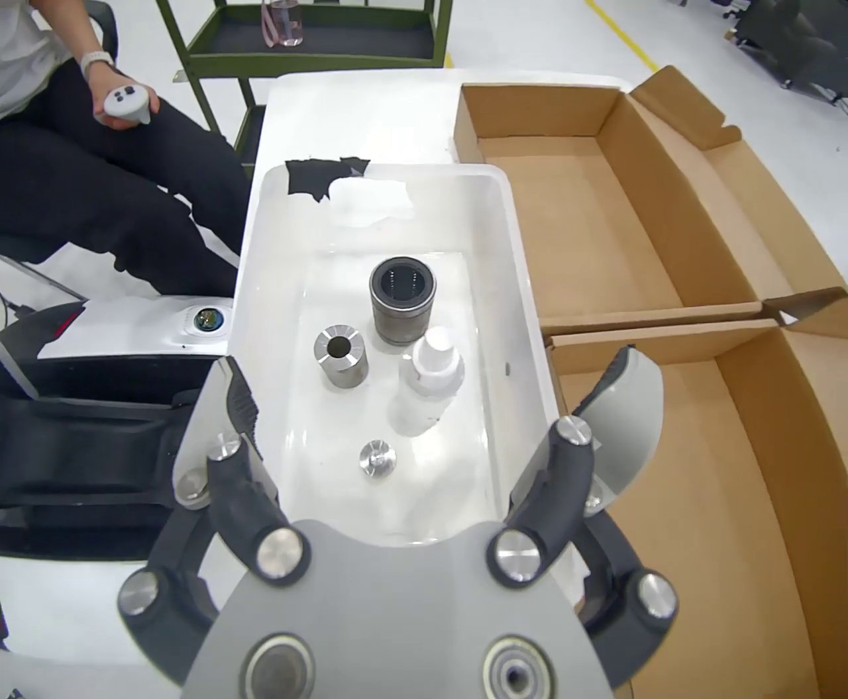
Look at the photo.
Is the breadth of the dark cylindrical bearing at pixel (401,282) smaller than 100mm?
(1) Yes (2) No
1
Estimate the physical length of the dark cylindrical bearing at pixel (401,282) from the picture.
(1) 41mm (2) 23mm (3) 74mm
3
